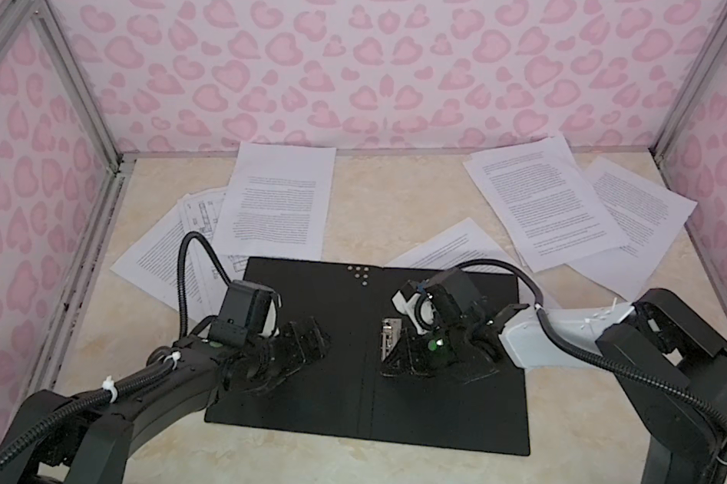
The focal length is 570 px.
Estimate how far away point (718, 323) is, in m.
0.979
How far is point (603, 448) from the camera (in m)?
0.846
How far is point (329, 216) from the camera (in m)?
1.127
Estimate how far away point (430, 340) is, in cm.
82.8
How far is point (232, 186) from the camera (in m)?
1.181
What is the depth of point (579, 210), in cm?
112.9
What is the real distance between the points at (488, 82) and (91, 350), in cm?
87.1
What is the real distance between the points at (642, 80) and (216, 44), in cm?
82.9
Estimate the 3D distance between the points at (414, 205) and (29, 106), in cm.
71.7
